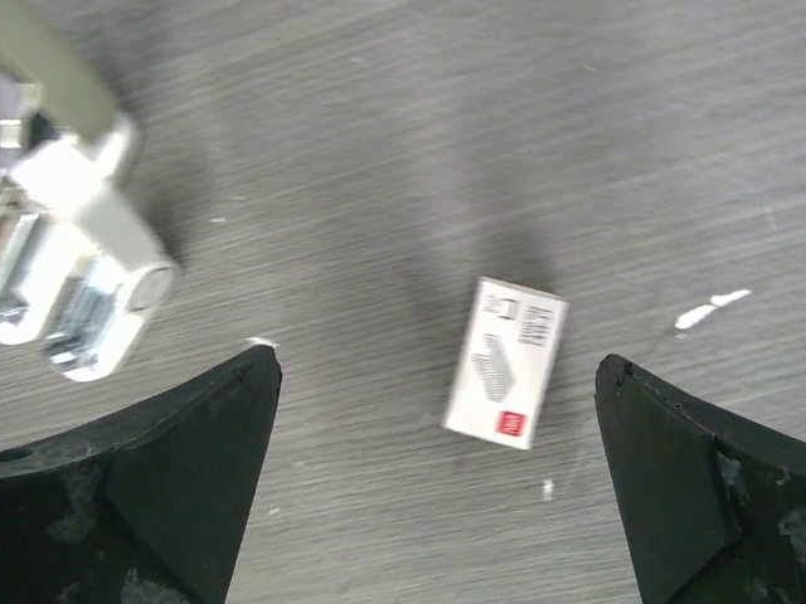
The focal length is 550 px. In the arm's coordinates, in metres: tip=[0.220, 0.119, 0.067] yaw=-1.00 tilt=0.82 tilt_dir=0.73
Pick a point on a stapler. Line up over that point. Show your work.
Stapler: at (59, 264)
Where the gripper would land: (462, 337)
Error right in the image ≈ -0.158 m
Error up in the image ≈ 0.028 m
Image right, in the arm's axes = (cos(yaw), sin(yaw)) = (cos(-1.00), sin(-1.00)) = (0.540, -0.841)
Image up, in the arm's axes = (-sin(yaw), cos(yaw)) = (0.841, 0.540)
Move = error right × image right + error up × image up = -0.158 × (0.540, -0.841) + 0.028 × (0.841, 0.540) = (-0.062, 0.148) m
New position = tip + move = (0.220, 0.119) + (-0.062, 0.148) = (0.158, 0.267) m
Length of the move = √((-0.062)² + 0.148²) = 0.160 m
Lined up before moving (within 0.02 m)? 0.160 ≥ 0.02, so no
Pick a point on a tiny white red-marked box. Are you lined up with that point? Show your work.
Tiny white red-marked box: at (506, 361)
Where the gripper would land: (462, 337)
Error right in the image ≈ 0.017 m
Error up in the image ≈ -0.005 m
Image right, in the arm's axes = (cos(yaw), sin(yaw)) = (cos(-1.00), sin(-1.00)) = (0.540, -0.841)
Image up, in the arm's axes = (-sin(yaw), cos(yaw)) = (0.841, 0.540)
Move = error right × image right + error up × image up = 0.017 × (0.540, -0.841) + (-0.005) × (0.841, 0.540) = (0.005, -0.017) m
New position = tip + move = (0.220, 0.119) + (0.005, -0.017) = (0.225, 0.102) m
Length of the move = √(0.005² + (-0.017)²) = 0.018 m
Lined up (within 0.02 m)? 0.018 < 0.02, so yes
